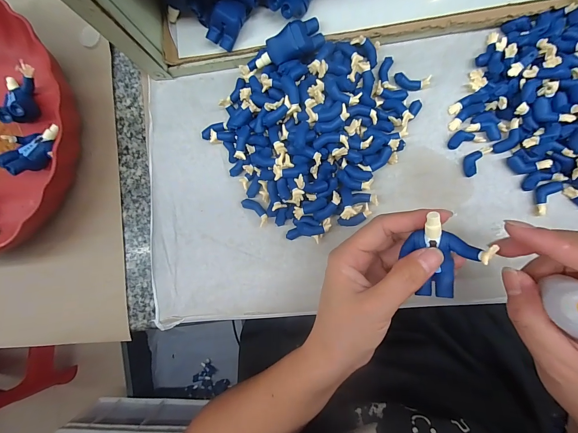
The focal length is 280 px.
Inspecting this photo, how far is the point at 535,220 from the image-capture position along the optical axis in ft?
0.754

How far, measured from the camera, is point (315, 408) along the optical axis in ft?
0.743

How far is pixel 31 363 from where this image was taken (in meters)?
0.905

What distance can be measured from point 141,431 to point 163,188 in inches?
32.38

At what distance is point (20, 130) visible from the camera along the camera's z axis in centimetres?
28.5

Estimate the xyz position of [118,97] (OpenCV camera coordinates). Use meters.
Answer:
(-0.164, -0.115, 0.276)

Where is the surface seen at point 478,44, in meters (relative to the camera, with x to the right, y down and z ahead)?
(0.160, -0.145, 0.240)

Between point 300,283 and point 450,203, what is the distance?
0.476 feet

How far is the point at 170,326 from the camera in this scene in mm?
266

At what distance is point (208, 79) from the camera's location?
27.2 cm

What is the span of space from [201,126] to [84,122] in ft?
0.366

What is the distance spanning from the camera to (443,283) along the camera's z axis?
18.1cm

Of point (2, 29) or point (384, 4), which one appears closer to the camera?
point (384, 4)

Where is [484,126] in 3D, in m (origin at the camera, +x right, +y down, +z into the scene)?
(0.160, -0.073, 0.231)

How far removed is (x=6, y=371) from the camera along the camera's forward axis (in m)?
1.124

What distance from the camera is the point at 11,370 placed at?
1123 mm

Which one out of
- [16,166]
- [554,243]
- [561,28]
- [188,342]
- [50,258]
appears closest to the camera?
[554,243]

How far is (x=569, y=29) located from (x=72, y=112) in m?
0.409

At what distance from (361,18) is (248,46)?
0.098 metres

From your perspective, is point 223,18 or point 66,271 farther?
point 66,271

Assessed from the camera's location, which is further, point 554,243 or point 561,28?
point 561,28

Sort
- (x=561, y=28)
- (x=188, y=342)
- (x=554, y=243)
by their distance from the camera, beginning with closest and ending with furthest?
1. (x=554, y=243)
2. (x=561, y=28)
3. (x=188, y=342)

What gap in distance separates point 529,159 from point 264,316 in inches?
10.11
